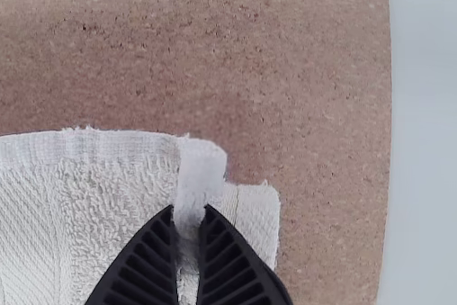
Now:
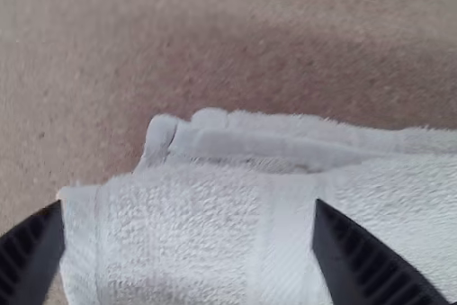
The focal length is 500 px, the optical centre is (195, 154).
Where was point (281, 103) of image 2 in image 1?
out of view
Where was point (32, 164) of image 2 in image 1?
out of view
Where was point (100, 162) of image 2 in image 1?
out of view
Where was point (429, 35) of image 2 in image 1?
out of view
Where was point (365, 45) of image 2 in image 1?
out of view
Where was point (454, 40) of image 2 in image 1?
out of view
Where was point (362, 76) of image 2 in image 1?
out of view
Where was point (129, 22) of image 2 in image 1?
out of view
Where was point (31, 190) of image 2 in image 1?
out of view
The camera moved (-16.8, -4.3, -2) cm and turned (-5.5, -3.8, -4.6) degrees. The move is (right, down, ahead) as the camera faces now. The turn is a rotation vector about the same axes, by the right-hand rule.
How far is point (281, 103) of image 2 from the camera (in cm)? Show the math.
Match in image 1: out of view, so can't triangulate
Depth ≈ 20.8 cm
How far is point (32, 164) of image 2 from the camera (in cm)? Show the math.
Match in image 1: out of view, so can't triangulate
Depth ≈ 20.7 cm
